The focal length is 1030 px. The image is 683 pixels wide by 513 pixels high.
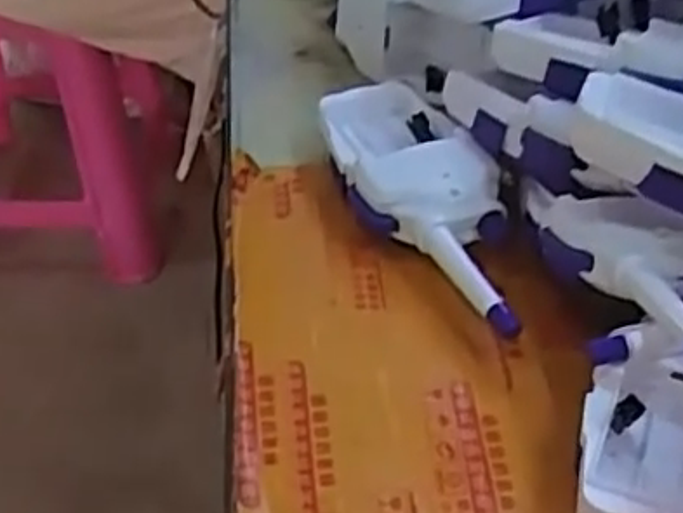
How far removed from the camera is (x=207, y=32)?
46.33 inches

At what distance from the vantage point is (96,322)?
5.084 ft

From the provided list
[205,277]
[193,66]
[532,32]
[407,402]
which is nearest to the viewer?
[407,402]

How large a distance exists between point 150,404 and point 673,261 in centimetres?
123.0

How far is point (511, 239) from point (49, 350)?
1.25 metres

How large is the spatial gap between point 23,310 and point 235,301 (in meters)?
1.20

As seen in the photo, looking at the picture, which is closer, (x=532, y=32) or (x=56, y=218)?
(x=532, y=32)

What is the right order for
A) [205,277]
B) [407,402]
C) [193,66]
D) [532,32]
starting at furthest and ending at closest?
[205,277]
[193,66]
[532,32]
[407,402]

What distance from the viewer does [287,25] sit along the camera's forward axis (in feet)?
2.09

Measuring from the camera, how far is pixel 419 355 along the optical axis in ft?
1.37

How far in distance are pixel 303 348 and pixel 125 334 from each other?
1.16m

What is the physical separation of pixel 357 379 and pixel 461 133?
5.50 inches

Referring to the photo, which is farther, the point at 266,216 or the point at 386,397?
the point at 266,216

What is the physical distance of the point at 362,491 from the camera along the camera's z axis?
36.6cm

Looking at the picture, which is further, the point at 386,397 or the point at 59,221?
the point at 59,221

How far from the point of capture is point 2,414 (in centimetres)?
166.6

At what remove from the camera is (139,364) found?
5.053 feet

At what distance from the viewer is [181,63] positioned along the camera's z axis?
4.077 ft

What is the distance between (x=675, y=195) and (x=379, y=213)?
0.13 m

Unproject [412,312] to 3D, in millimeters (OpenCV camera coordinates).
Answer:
(30, 24, 438)

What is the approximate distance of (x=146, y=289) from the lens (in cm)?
150.3

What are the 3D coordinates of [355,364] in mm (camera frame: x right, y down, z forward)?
(6, 43, 415)

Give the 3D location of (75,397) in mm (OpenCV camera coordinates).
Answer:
(-414, 219, 1612)
